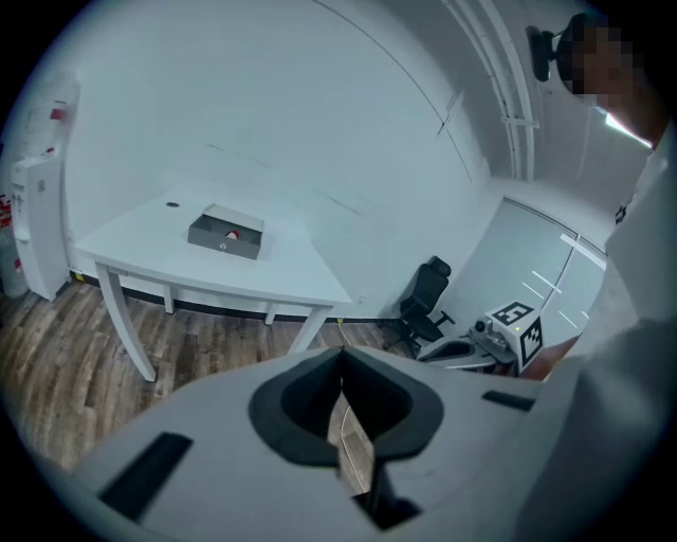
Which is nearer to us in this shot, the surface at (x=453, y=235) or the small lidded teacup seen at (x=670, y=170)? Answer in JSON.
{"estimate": null}

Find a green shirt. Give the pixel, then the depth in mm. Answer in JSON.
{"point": null, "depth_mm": null}

